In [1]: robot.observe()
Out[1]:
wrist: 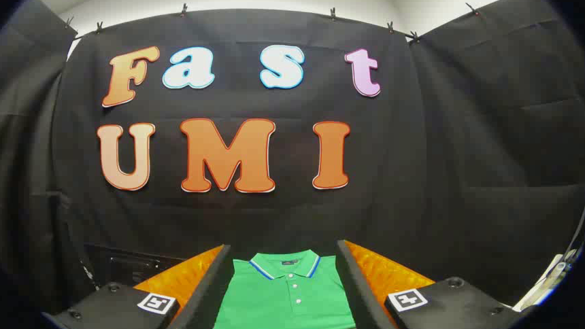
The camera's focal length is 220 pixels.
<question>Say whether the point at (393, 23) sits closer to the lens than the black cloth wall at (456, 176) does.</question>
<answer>No.</answer>
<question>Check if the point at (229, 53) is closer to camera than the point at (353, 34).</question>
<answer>Yes.</answer>
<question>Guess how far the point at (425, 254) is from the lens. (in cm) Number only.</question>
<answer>102.1</answer>
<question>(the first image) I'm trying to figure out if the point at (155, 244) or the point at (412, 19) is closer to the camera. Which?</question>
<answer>point at (155, 244)</answer>
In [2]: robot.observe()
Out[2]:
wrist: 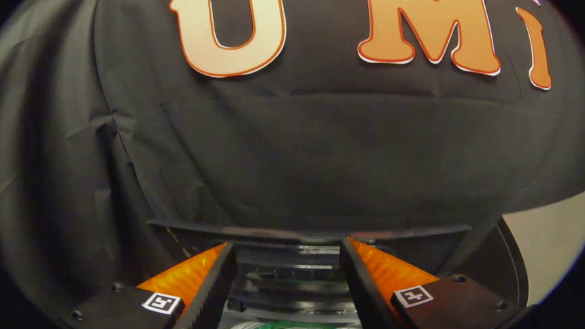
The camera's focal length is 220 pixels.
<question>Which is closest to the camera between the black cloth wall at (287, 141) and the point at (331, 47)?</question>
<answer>point at (331, 47)</answer>
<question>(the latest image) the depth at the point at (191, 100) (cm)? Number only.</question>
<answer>53.4</answer>
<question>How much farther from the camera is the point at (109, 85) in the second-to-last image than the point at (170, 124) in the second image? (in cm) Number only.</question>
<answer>12.2</answer>
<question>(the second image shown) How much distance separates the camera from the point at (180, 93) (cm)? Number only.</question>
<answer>52.8</answer>
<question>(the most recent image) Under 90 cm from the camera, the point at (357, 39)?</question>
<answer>Yes.</answer>
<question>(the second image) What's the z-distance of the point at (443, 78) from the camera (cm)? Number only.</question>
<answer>36.3</answer>
